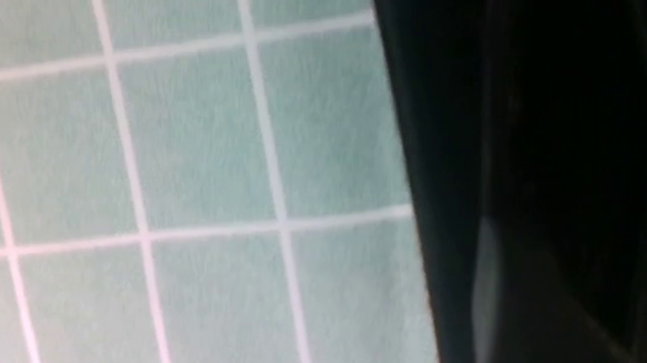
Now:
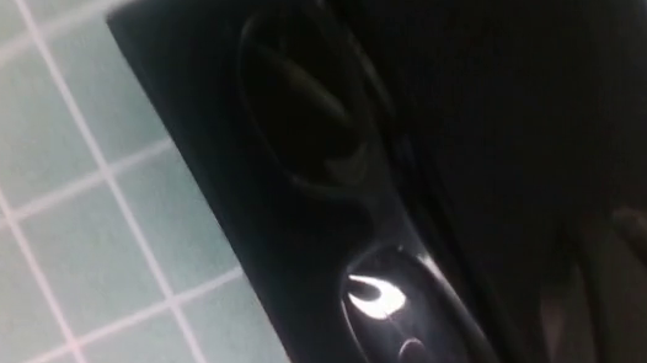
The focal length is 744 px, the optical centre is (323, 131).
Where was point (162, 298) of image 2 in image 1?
[270, 216]
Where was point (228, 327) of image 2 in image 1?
[340, 275]
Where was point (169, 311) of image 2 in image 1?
[273, 234]
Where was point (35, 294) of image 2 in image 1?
[114, 164]
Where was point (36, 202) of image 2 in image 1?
[146, 52]
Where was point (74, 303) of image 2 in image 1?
[160, 189]
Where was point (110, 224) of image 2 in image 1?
[231, 106]
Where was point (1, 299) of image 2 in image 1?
[72, 158]
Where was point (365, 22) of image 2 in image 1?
out of view
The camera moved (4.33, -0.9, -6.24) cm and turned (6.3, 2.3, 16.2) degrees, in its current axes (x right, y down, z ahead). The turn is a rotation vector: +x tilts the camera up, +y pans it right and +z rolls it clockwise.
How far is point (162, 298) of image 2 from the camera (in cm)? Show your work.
Same point in image 1: (270, 216)
Lens distortion: small
Without the rotation = (270, 216) rotated by (-6.3, -2.3, -16.2) degrees = (277, 316)
Disparity in x = 277 - 162 = 115 px
Pixels from centre = 277 - 323 = -46 px
Depth = (focal length * move right - pixels from centre * move ahead) / disparity = (744 * 4.33 - (-46) * (-6.24)) / 115 = (3221.52 - 287.04) / 115 = 2934.48 / 115 = 25.5 cm
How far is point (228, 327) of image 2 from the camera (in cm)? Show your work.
Same point in image 1: (340, 275)
Lens distortion: small
Without the rotation = (340, 275) rotated by (-6.3, -2.3, -16.2) degrees = (363, 354)
Disparity in x = 363 - 228 = 135 px
Pixels from centre = 363 - 323 = 40 px
Depth = (focal length * move right - pixels from centre * move ahead) / disparity = (744 * 4.33 - 40 * (-6.24)) / 135 = (3221.52 - (-249.6)) / 135 = 3471.12 / 135 = 25.7 cm
